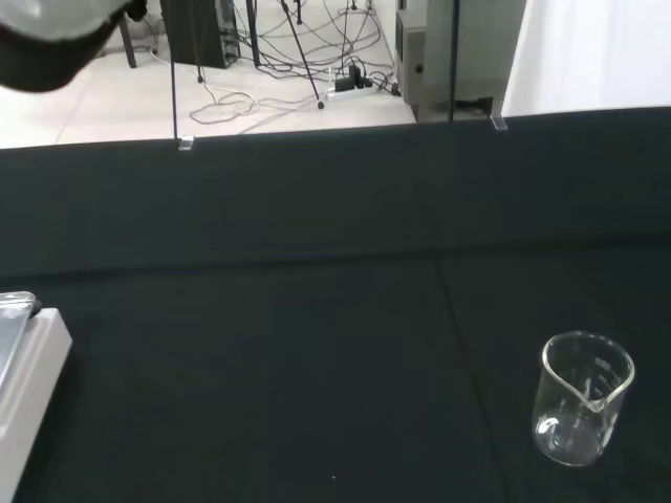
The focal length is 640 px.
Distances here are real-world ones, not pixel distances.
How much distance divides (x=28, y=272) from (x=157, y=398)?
27.2 cm

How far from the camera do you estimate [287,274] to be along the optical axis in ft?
2.473

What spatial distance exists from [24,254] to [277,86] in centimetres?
215.6

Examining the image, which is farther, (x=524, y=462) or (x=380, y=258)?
(x=380, y=258)

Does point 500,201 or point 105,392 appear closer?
point 105,392

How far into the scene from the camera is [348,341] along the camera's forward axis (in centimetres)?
66.8

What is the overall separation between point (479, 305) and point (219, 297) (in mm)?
291

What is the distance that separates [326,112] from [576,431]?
2229 mm

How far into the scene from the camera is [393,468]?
55.1cm

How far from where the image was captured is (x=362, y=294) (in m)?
0.724

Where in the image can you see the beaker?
(583, 398)

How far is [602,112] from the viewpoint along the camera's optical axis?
3.466 ft

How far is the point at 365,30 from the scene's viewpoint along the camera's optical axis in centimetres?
328.6

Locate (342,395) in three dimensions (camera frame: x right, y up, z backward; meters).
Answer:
(0.004, -0.137, -0.612)

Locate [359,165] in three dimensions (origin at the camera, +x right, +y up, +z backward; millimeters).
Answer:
(30, 130, -945)

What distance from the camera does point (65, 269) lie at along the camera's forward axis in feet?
2.524

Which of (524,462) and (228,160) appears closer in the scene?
(524,462)

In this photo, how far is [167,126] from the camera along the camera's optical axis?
2.546 m
